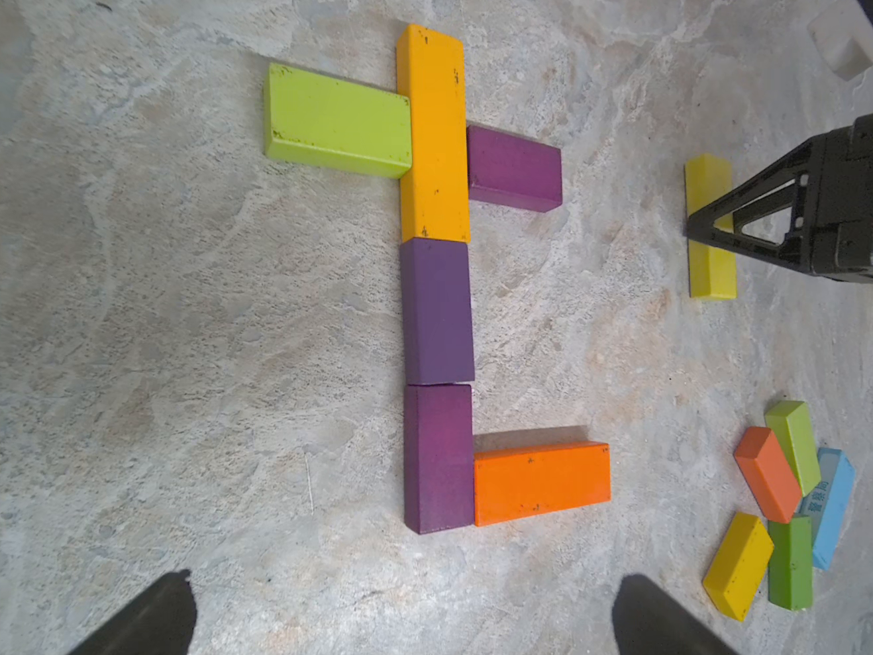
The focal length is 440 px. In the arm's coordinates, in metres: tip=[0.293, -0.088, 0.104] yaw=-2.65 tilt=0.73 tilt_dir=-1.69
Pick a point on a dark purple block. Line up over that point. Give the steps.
Dark purple block: pixel (514, 167)
Going straight down, the gripper lands at: (301, 497)
Gap right in the picture ~ 0.097 m
Gap up in the picture ~ 0.141 m
Picture right, in the arm's axes = (cos(yaw), sin(yaw)) = (cos(-2.65), sin(-2.65)) = (-0.882, -0.472)
Picture up, in the arm's axes = (-sin(yaw), cos(yaw)) = (0.472, -0.882)
Move = gap right * picture right + gap up * picture up = 0.097 * (-0.882, -0.472) + 0.141 * (0.472, -0.882) = (-0.019, -0.170) m
New position = tip + move = (0.293, -0.088) + (-0.019, -0.170) = (0.274, -0.258) m
Distance to move = sqrt((-0.019)**2 + (-0.170)**2) = 0.171 m
Lined up before moving (within 0.02 m)? 0.171 >= 0.02, so no
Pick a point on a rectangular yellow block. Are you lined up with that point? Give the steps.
Rectangular yellow block: pixel (431, 54)
Going straight down, the gripper lands at: (301, 497)
Gap right in the picture ~ 0.049 m
Gap up in the picture ~ 0.179 m
Picture right, in the arm's axes = (cos(yaw), sin(yaw)) = (cos(-2.65), sin(-2.65)) = (-0.882, -0.472)
Picture up, in the arm's axes = (-sin(yaw), cos(yaw)) = (0.472, -0.882)
Move = gap right * picture right + gap up * picture up = 0.049 * (-0.882, -0.472) + 0.179 * (0.472, -0.882) = (0.041, -0.181) m
New position = tip + move = (0.293, -0.088) + (0.041, -0.181) = (0.334, -0.269) m
Distance to move = sqrt(0.041**2 + (-0.181)**2) = 0.186 m
Lined up (within 0.02 m)? 0.186 >= 0.02, so no
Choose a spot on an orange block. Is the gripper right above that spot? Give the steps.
Orange block: pixel (528, 481)
Going straight down, the gripper lands at: (301, 497)
Gap right in the picture ~ 0.105 m
Gap up in the picture ~ -0.002 m
Picture right, in the arm's axes = (cos(yaw), sin(yaw)) = (cos(-2.65), sin(-2.65)) = (-0.882, -0.472)
Picture up, in the arm's axes = (-sin(yaw), cos(yaw)) = (0.472, -0.882)
Move = gap right * picture right + gap up * picture up = 0.105 * (-0.882, -0.472) + (-0.002) * (0.472, -0.882) = (-0.094, -0.048) m
New position = tip + move = (0.293, -0.088) + (-0.094, -0.048) = (0.199, -0.136) m
Distance to move = sqrt((-0.094)**2 + (-0.048)**2) = 0.106 m
Lined up (within 0.02 m)? 0.106 >= 0.02, so no
